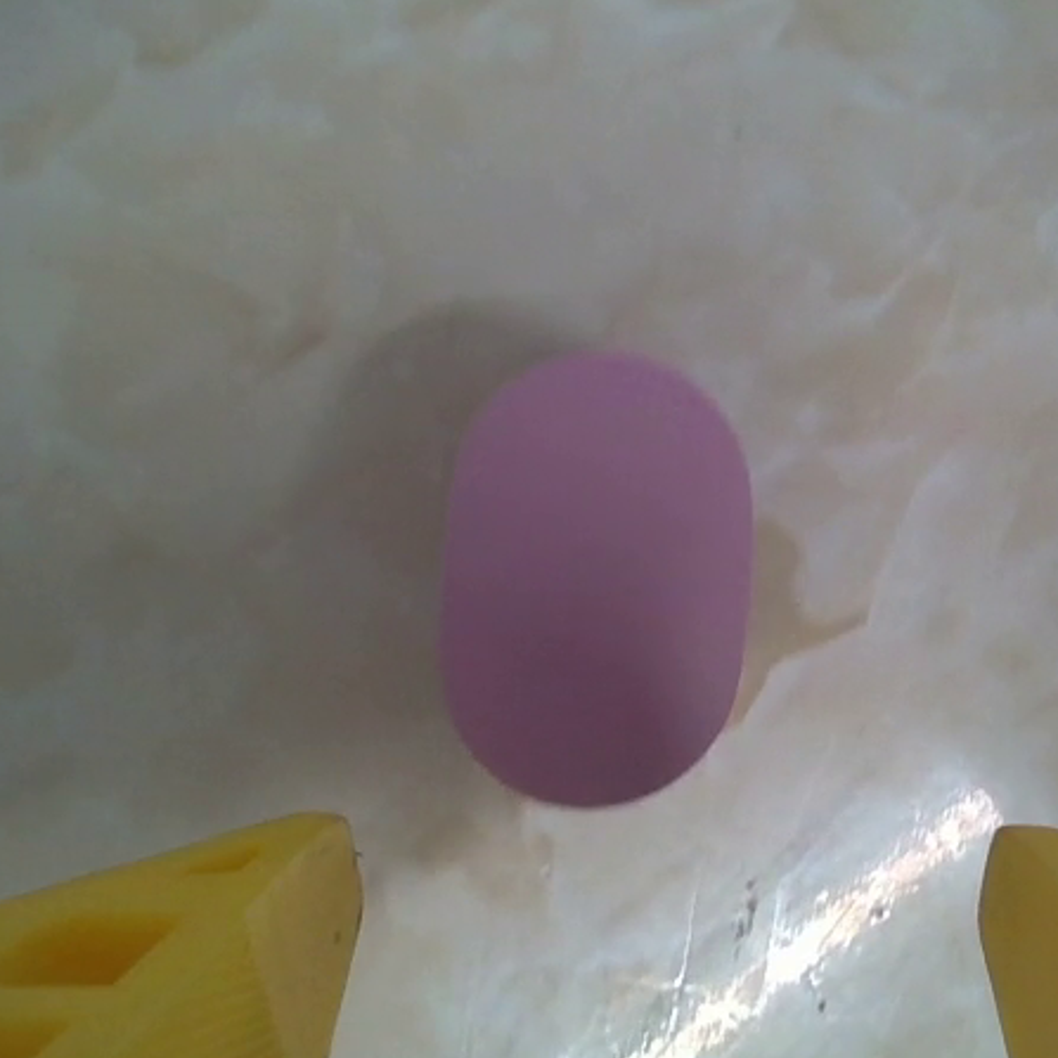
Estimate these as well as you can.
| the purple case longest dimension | 5.8 cm |
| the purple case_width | 4.0 cm |
